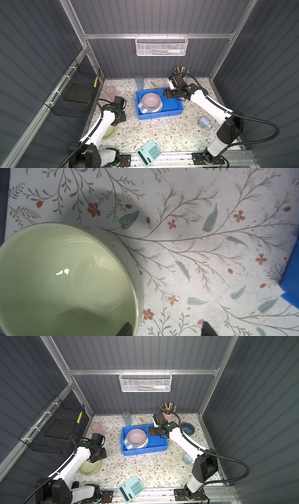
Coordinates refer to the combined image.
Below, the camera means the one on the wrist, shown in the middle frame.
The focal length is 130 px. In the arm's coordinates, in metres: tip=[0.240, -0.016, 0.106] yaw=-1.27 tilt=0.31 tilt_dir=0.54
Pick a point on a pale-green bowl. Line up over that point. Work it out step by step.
Pale-green bowl: at (65, 288)
Going straight down, the gripper lands at: (168, 281)
Gap right in the picture ≈ -0.149 m
Gap up in the picture ≈ -0.008 m
Picture right, in the arm's axes = (cos(yaw), sin(yaw)) = (cos(-1.27), sin(-1.27)) = (0.296, -0.955)
Picture up, in the arm's axes = (-sin(yaw), cos(yaw)) = (0.955, 0.296)
Move = gap right × picture right + gap up × picture up = -0.149 × (0.296, -0.955) + (-0.008) × (0.955, 0.296) = (-0.052, 0.140) m
Goal = tip + move = (0.240, -0.016) + (-0.052, 0.140) = (0.188, 0.124) m
Distance to move = √((-0.052)² + 0.140²) = 0.149 m
Lined up to begin with (within 0.02 m)? 0.149 ≥ 0.02, so no
